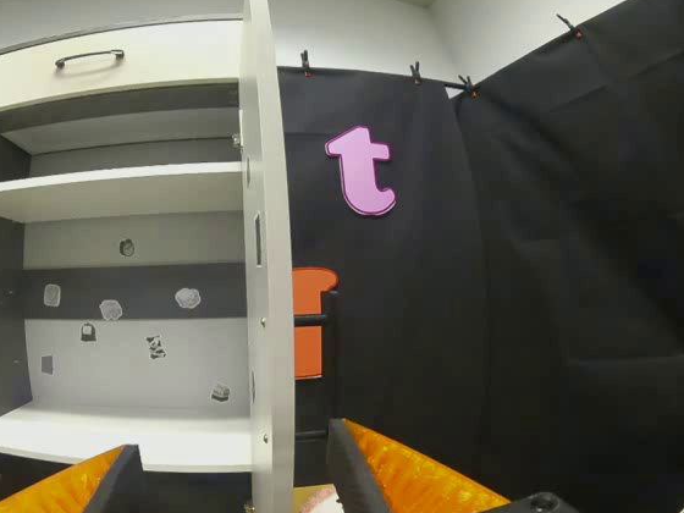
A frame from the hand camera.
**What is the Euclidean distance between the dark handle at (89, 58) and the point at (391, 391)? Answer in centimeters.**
The distance is about 89.5 centimeters.

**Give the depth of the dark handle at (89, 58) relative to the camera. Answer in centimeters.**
36.2 centimeters from the camera.

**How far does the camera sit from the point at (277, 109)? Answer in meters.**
Depth: 0.225 meters.

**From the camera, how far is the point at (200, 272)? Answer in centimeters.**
Maybe 63.9 centimeters.

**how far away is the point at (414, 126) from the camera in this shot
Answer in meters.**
Somewhere near 0.948 meters.

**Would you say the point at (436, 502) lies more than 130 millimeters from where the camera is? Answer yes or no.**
no

